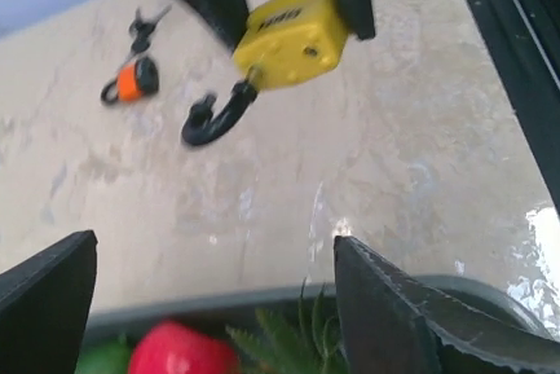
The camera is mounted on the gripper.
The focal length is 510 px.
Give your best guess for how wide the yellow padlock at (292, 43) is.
0.047m
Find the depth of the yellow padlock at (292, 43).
0.201m
